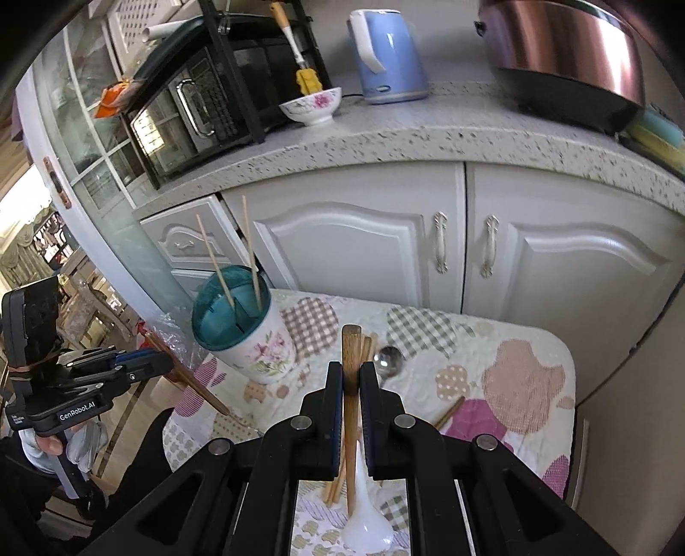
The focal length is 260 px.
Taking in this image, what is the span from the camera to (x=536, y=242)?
28.8 centimetres

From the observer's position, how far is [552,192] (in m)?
0.223

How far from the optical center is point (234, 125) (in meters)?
0.405

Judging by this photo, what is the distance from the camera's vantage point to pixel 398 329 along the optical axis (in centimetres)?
37.7

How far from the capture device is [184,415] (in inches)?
14.29

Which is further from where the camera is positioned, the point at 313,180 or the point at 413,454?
the point at 313,180

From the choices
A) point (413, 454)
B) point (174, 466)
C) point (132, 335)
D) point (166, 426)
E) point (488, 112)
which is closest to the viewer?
point (413, 454)

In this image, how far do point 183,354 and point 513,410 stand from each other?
83.2 cm

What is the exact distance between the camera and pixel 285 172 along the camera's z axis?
0.342 metres

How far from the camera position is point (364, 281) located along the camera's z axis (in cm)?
49.5

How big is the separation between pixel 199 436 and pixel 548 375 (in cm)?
51.2

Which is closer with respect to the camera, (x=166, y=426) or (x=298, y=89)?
(x=166, y=426)

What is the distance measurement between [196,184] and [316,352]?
15.64 inches

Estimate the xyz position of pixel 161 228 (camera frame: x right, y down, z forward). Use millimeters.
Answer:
(-528, -216, 602)

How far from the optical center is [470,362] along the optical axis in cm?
31.2

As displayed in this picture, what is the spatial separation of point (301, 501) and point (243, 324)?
0.824 ft

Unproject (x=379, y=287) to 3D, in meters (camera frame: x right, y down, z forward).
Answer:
(0.064, -0.029, 0.491)

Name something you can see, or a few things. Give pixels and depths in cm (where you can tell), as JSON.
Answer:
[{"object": "long brown wooden chopstick", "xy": [351, 355]}, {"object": "white plastic spoon", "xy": [364, 518], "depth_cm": 20.8}]
